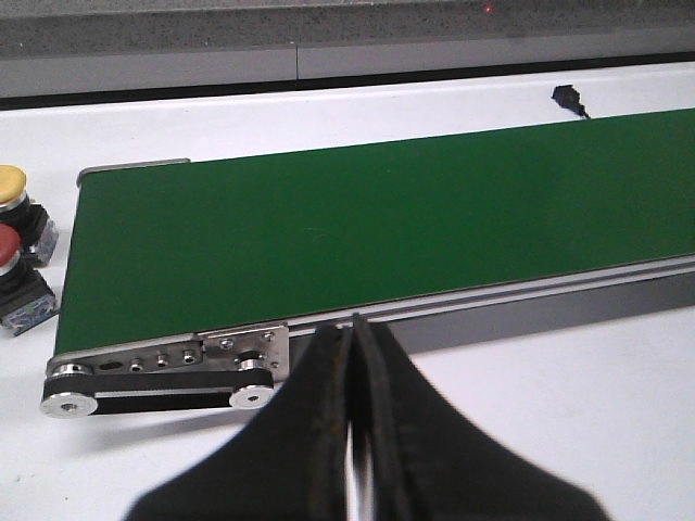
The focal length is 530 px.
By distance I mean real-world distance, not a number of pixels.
How far apart, point to point, are the spot at <430, 246> and the spot at <438, 272>?
=> 0.022 metres.
I need to know which is nearer the camera, the spot at <323, 55> or the red button @ <10, 255>.
=> The red button @ <10, 255>.
Which is nearer to the camera, would you say: the spot at <156, 34> or the spot at <438, 272>?
=> The spot at <438, 272>.
How far away does the spot at <202, 315> sit from the point where this was shot?
=> 0.314 metres.
does the spot at <13, 344> sit closer to the lens than the spot at <680, 134> does
=> Yes.
What's the distance from my viewpoint to the spot at <430, 246>?
=> 0.355 metres.
How far off is the red button @ <10, 255> from the spot at <13, 344>?
=> 0.077 metres.
